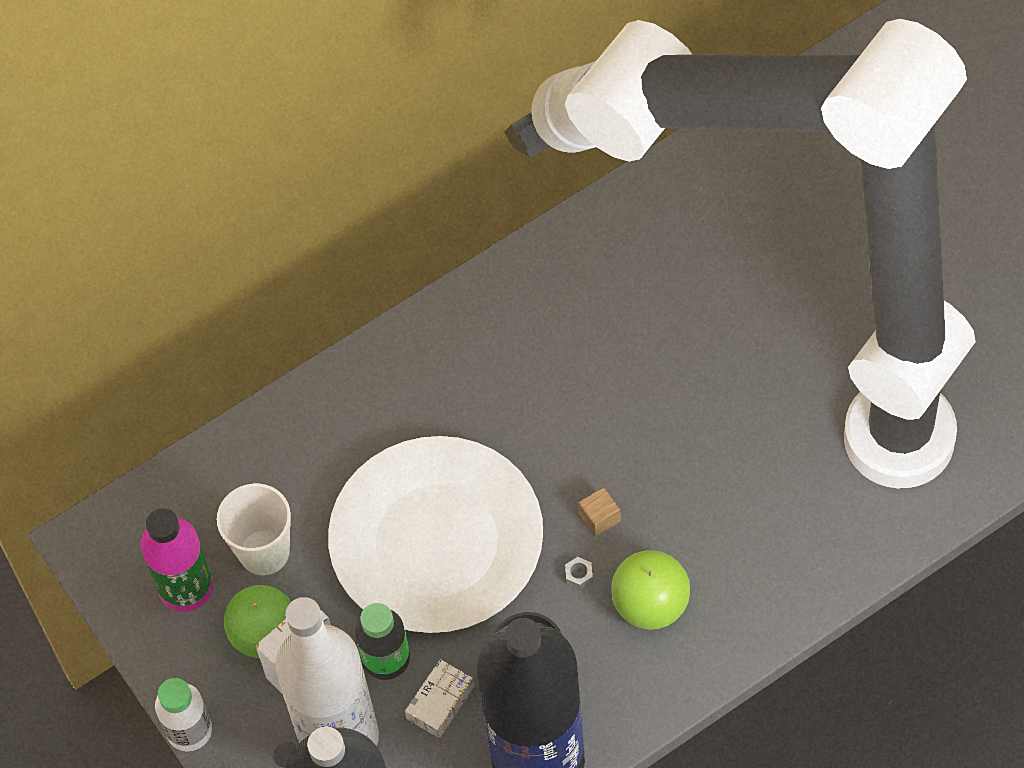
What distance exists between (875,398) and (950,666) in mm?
900

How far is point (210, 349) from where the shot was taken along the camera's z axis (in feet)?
10.393

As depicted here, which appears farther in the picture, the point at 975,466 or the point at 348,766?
the point at 975,466

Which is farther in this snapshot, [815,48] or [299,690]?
[815,48]

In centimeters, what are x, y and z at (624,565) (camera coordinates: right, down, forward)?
(10.7, 17.3, 278.8)

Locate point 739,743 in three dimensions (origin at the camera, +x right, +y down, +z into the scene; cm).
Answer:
(27.5, 43.4, 353.2)

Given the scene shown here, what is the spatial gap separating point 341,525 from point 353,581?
0.201 ft

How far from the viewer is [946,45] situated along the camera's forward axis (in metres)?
2.372

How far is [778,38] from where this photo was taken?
341.3 cm

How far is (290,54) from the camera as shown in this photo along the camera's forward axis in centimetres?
282.6

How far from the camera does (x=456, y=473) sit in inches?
114.03

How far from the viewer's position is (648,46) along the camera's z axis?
2.513 m

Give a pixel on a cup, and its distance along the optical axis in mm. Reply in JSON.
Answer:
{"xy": [256, 527], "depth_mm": 2878}

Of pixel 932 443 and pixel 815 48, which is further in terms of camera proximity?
pixel 815 48

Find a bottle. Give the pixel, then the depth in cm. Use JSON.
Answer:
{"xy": [322, 675], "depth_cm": 258.2}

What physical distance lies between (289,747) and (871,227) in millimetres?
752

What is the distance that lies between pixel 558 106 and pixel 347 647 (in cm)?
52.2

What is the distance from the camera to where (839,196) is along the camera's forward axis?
3030 mm

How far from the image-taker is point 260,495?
9.291ft
